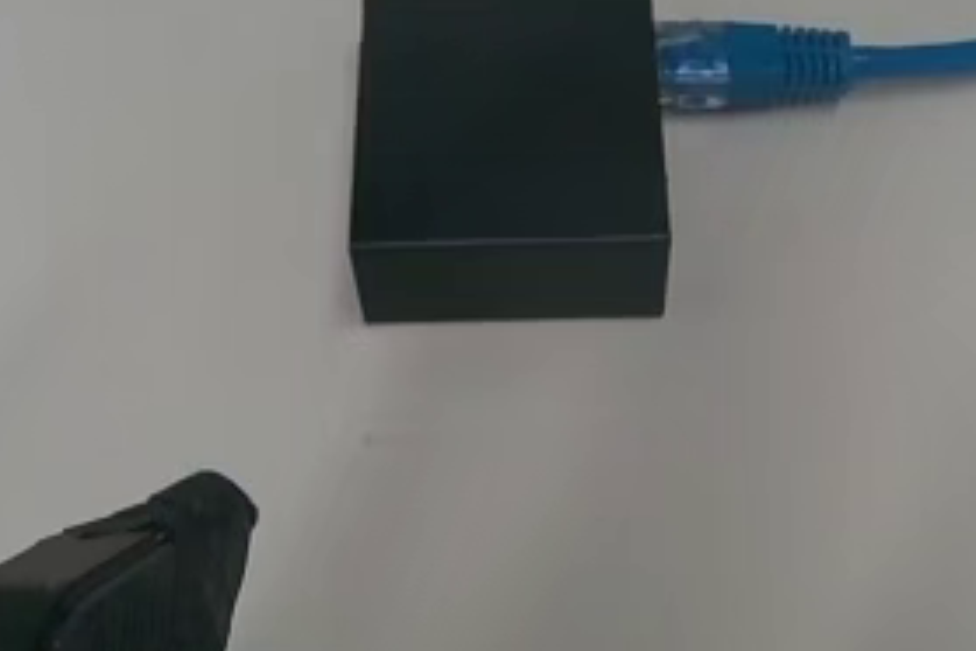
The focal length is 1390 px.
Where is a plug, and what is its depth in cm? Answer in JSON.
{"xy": [746, 68], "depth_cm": 21.4}
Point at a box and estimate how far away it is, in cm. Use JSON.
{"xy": [515, 131], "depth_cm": 19.8}
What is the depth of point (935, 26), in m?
0.23
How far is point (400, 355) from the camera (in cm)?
20.3
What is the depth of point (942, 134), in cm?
21.8
